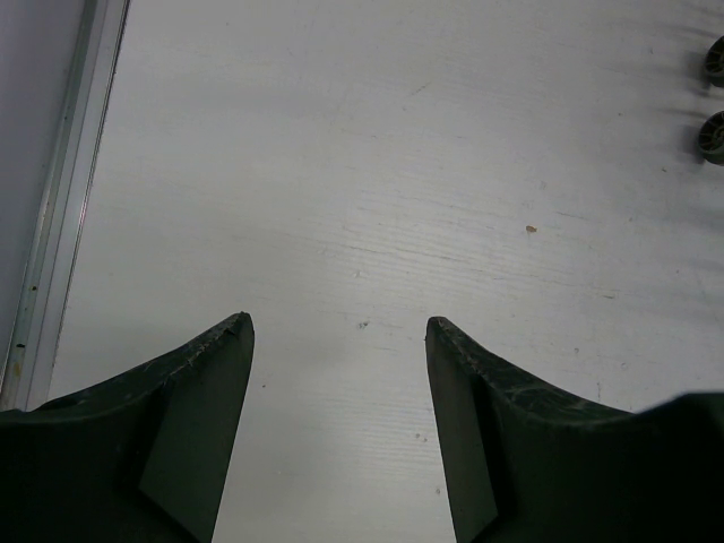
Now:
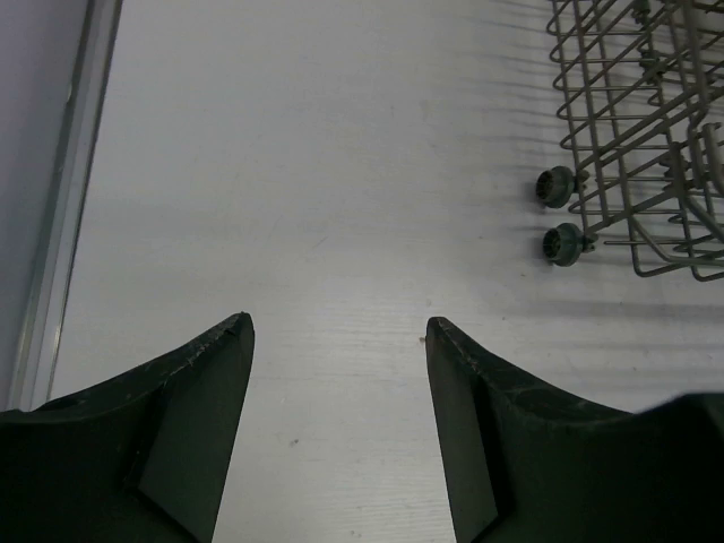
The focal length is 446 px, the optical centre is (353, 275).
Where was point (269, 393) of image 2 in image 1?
[341, 263]
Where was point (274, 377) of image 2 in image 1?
[348, 245]
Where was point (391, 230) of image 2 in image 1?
[511, 87]
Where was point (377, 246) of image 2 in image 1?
[490, 104]
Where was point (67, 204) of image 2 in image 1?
out of view
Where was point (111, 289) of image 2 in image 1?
[161, 109]
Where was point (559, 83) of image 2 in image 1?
out of view
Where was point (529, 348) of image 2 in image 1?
[655, 261]
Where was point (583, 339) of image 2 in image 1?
[722, 261]
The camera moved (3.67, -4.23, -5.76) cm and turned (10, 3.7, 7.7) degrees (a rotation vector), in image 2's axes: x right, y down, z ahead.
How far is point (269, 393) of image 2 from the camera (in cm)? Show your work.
In image 1: (341, 263)
Lens distortion: small
With the camera's turn undone = (341, 263) rotated by (-10, -3.7, -7.7) degrees = (316, 345)
Disparity in y = 345 - 393 = -48 px
Pixels from centre = 345 - 275 = 70 px
Depth = (focal length * move down - pixels from centre * move ahead) / disparity = (446 * (-4.23) - 70 * (-5.76)) / (-48) = (-1886.58 - (-403.2)) / (-48) = -1483.38 / (-48) = 30.9 cm
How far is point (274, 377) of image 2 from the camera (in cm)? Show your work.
In image 1: (348, 245)
Lens distortion: small
With the camera's turn undone = (348, 245) rotated by (-10, -3.7, -7.7) degrees = (320, 326)
Disparity in y = 326 - 377 = -51 px
Pixels from centre = 326 - 275 = 51 px
Depth = (focal length * move down - pixels from centre * move ahead) / disparity = (446 * (-4.23) - 51 * (-5.76)) / (-51) = (-1886.58 - (-293.76)) / (-51) = -1592.82 / (-51) = 31.2 cm
